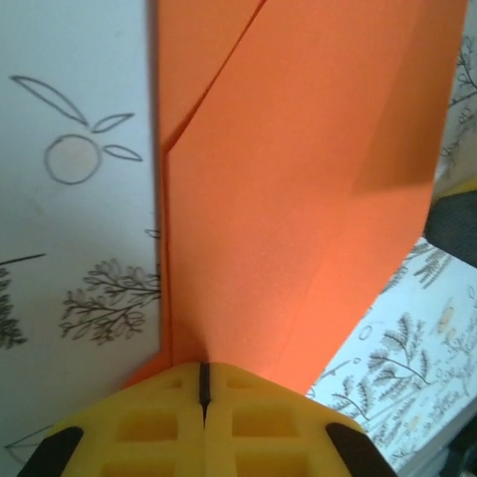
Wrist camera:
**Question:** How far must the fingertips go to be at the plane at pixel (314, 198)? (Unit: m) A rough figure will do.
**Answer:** 0.05 m

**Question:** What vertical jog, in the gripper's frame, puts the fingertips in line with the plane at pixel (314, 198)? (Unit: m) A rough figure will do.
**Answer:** up 0.04 m

